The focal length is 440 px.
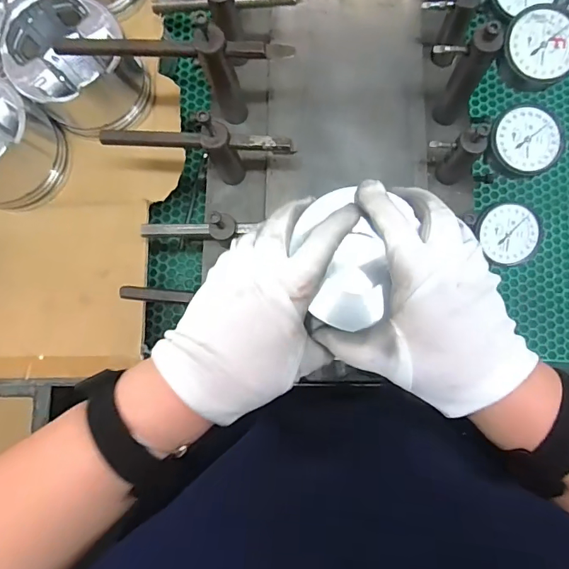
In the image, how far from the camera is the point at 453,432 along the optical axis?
28.3cm

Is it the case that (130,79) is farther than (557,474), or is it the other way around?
(130,79)

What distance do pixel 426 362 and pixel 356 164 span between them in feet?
0.68

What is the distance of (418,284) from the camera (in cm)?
26.4

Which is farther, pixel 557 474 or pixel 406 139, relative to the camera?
pixel 406 139

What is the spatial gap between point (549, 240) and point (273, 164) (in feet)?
1.21

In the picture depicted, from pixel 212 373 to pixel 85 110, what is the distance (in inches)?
11.76

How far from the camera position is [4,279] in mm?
451

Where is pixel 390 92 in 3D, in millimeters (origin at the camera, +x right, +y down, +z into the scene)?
(101, -183, 409)

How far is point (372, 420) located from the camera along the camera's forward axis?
29.3 cm

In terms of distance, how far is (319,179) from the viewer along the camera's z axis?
0.40m

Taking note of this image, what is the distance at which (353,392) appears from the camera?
32.4 cm

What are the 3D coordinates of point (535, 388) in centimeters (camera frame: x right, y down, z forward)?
(15.5, 6.4, 26.5)

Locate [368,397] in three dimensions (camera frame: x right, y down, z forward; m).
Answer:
(0.061, 0.081, 0.318)

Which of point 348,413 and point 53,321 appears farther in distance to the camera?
point 53,321

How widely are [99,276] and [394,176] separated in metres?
0.30

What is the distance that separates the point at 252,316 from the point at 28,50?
346 mm

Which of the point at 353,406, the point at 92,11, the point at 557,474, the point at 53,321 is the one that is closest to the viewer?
the point at 557,474

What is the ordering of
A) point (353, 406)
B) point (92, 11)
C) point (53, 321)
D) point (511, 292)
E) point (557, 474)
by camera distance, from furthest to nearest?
point (511, 292), point (53, 321), point (92, 11), point (353, 406), point (557, 474)

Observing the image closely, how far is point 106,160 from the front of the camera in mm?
445

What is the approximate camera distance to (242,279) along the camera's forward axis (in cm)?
29.3

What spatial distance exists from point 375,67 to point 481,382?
0.31 m

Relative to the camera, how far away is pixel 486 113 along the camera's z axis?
34.0 cm
